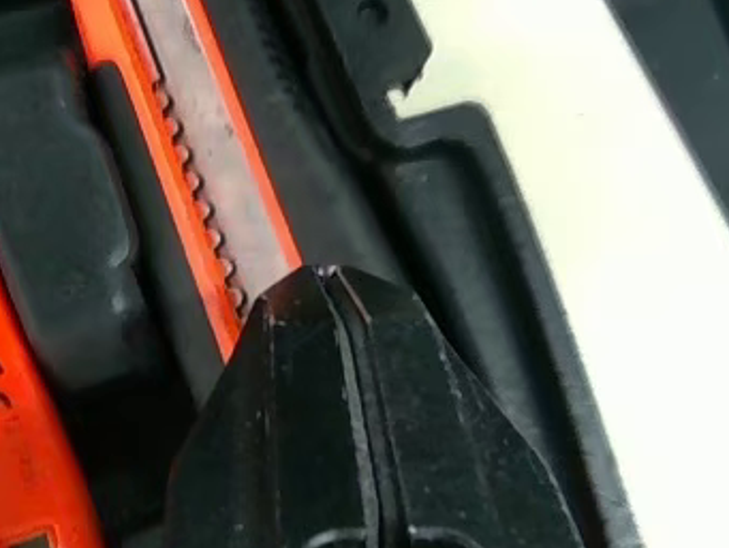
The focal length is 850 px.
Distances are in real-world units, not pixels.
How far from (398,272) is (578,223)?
4.2 centimetres

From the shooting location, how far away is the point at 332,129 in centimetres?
12.4

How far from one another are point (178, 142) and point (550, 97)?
0.222ft

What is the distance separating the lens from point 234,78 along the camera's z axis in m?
0.12

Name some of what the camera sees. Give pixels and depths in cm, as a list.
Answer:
- slim red screwdriver (3, 476): 10.6 cm

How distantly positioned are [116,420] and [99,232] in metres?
0.03

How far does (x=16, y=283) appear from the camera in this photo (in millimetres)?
112

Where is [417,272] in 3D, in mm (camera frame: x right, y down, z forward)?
(7, 0, 124)

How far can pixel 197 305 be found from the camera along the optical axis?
11.7 centimetres

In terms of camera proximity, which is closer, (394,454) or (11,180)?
(394,454)

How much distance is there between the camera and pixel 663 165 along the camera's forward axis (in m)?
0.15

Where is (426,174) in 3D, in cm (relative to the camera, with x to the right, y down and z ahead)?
(0.9, -1.4, 12.4)

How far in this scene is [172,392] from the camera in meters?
0.12

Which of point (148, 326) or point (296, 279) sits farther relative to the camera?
point (148, 326)

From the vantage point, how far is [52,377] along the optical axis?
4.48 inches

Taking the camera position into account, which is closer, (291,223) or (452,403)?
(452,403)

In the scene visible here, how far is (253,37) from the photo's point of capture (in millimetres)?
122

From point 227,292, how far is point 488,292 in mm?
37
